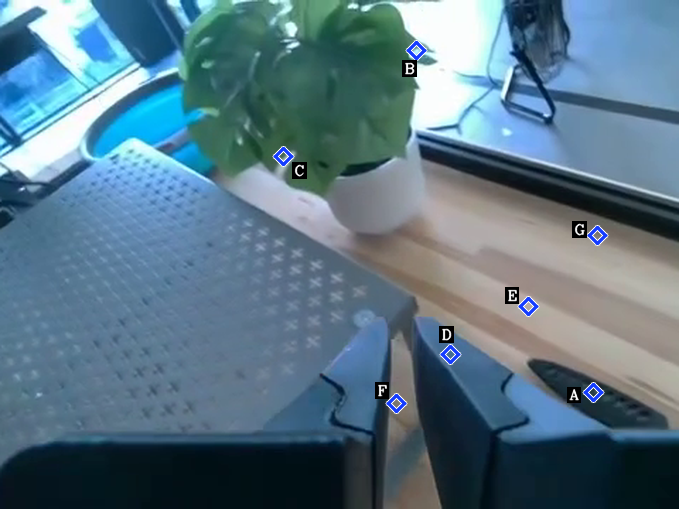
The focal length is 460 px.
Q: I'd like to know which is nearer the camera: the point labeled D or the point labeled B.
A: point labeled D
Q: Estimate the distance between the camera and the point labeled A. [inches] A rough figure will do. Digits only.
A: 11
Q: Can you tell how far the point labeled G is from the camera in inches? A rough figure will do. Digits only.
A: 14
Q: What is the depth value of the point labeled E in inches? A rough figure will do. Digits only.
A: 13
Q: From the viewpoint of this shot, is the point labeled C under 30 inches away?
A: yes
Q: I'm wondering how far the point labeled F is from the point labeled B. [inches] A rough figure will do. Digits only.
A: 9
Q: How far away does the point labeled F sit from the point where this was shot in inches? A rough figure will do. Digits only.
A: 13
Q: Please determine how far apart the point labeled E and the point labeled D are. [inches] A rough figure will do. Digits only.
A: 11
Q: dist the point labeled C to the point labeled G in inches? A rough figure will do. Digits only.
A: 10
